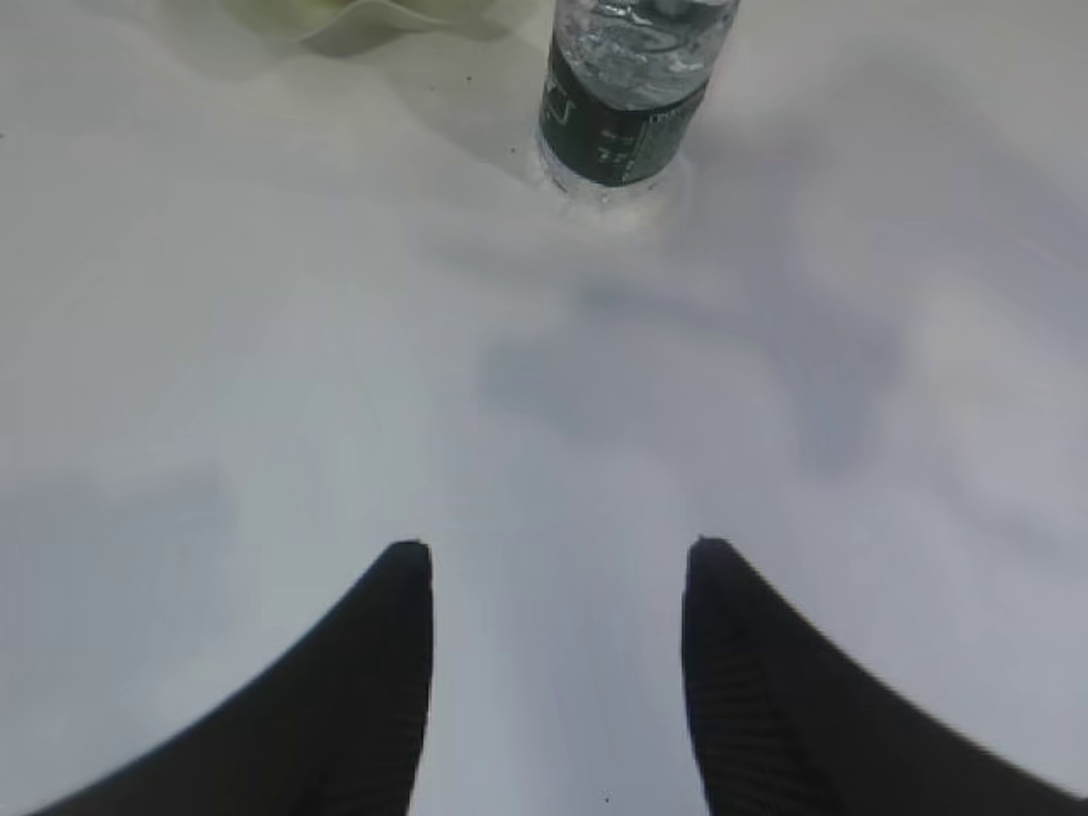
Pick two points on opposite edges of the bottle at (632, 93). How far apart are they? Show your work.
True size ≈ 5.6 cm
Opposite edges: (547, 80), (698, 104)
Apparent size = √((698 − 547)² + (104 − 80)²) = 153 px
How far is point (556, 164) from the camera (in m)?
0.344
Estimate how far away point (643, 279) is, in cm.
36.0
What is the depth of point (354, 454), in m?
0.326
